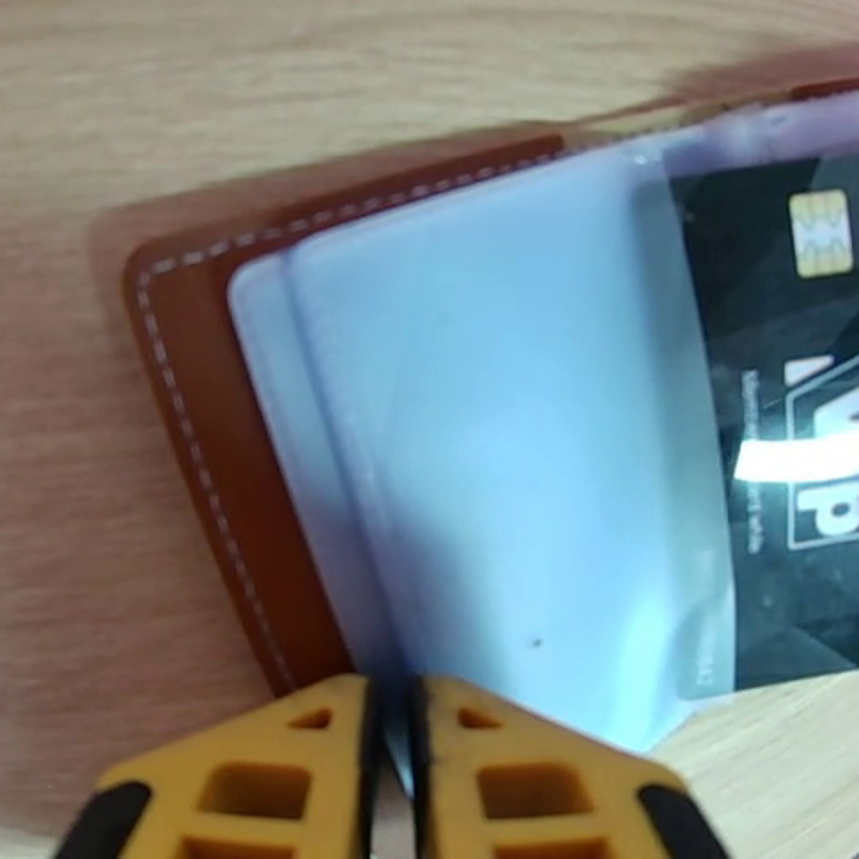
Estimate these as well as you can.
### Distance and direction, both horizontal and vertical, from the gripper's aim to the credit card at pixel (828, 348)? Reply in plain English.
Go 6.2 cm to the right and 4.0 cm up.

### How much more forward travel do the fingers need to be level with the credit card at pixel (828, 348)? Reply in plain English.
Estimated 2.3 cm.

